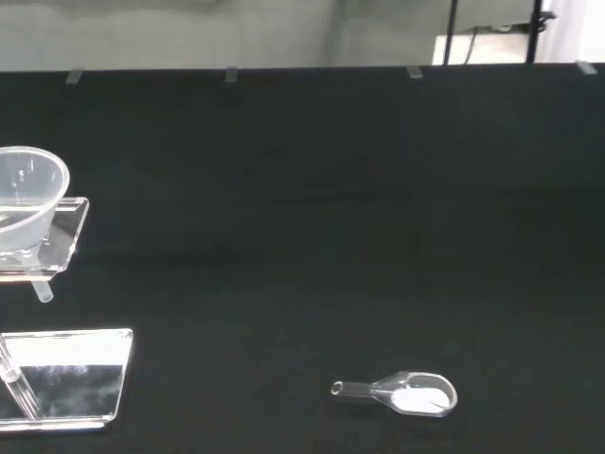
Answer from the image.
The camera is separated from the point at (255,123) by 852 millimetres.
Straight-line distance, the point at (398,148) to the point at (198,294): 354 millimetres.
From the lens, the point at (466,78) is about 953 millimetres away.
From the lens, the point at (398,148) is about 807 millimetres away.
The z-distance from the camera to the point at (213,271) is 634 millimetres.
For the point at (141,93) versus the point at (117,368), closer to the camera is the point at (117,368).
